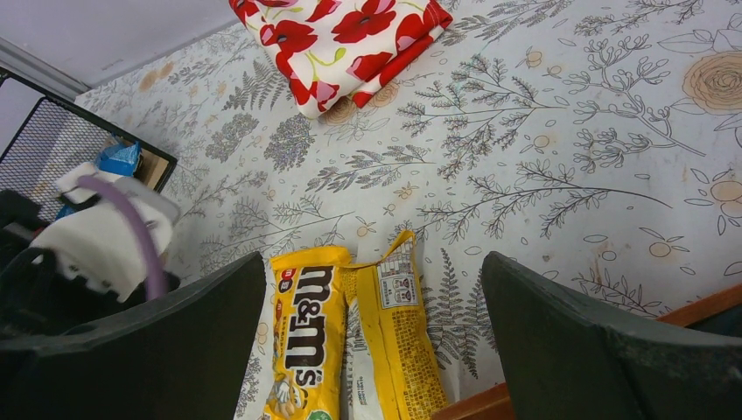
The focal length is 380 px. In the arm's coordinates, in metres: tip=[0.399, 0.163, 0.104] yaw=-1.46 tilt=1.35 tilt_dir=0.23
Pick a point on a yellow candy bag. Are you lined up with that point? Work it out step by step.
Yellow candy bag: pixel (310, 304)
Where the gripper would land if lowered vertically: (450, 306)
Error right in the image ≈ -0.088 m
Error up in the image ≈ 0.006 m
Image right, in the arm's axes = (cos(yaw), sin(yaw)) = (cos(-1.46), sin(-1.46)) = (0.111, -0.994)
Image up, in the arm's axes = (-sin(yaw), cos(yaw)) = (0.994, 0.111)
Move = error right × image right + error up × image up = -0.088 × (0.111, -0.994) + 0.006 × (0.994, 0.111) = (-0.004, 0.088) m
Goal = tip + move = (0.399, 0.163) + (-0.004, 0.088) = (0.395, 0.251) m
Length of the move = √((-0.004)² + 0.088²) = 0.088 m
Lined up (within 0.02 m)? 0.088 ≥ 0.02, so no
